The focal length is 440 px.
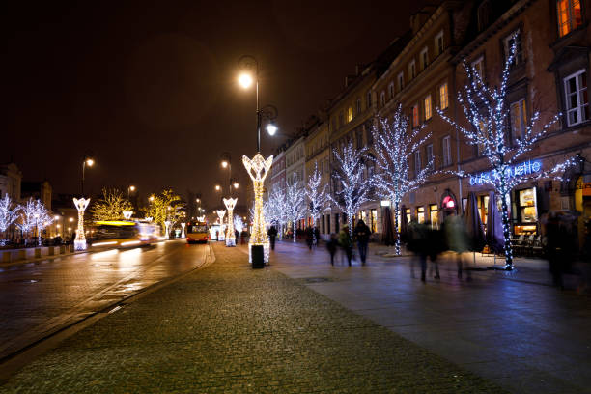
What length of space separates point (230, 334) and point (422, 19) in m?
32.0

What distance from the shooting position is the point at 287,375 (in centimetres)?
482

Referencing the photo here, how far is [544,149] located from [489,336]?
51.6 ft

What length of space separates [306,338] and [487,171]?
20.0 meters

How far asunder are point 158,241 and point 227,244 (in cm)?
3044

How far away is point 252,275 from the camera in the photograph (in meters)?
15.8

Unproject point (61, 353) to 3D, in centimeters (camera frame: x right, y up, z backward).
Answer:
(-311, -208, -589)

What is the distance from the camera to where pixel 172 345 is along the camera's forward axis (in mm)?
6211

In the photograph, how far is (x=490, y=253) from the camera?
20.0m

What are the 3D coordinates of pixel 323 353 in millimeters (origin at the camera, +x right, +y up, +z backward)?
(349, -1989, -5625)

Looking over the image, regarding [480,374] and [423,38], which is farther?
[423,38]

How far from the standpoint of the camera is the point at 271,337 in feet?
21.5

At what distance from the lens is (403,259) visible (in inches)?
848

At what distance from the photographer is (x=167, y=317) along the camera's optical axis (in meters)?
8.34

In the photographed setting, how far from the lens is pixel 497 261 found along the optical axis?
18391 mm

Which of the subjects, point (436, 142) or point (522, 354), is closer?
point (522, 354)

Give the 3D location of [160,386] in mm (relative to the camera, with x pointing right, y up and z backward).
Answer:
(-1373, -1934, -4523)

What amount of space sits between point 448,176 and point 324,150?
1162 inches

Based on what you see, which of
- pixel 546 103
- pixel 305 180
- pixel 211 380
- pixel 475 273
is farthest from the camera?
pixel 305 180

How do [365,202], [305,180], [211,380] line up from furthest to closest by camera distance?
[305,180], [365,202], [211,380]

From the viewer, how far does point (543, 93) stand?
19.3 meters

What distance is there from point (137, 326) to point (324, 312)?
3.36 meters
